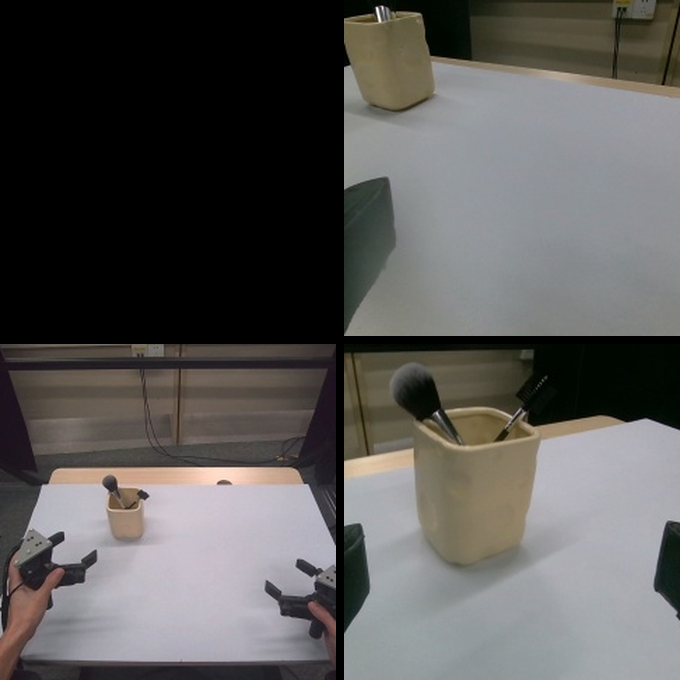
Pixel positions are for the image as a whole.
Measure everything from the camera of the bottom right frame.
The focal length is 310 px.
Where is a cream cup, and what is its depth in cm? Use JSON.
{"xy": [477, 489], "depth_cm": 21.7}
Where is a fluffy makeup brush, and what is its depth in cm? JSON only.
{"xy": [421, 398], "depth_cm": 22.2}
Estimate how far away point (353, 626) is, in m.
0.212
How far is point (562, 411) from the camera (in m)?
1.507
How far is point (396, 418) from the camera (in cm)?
149.9
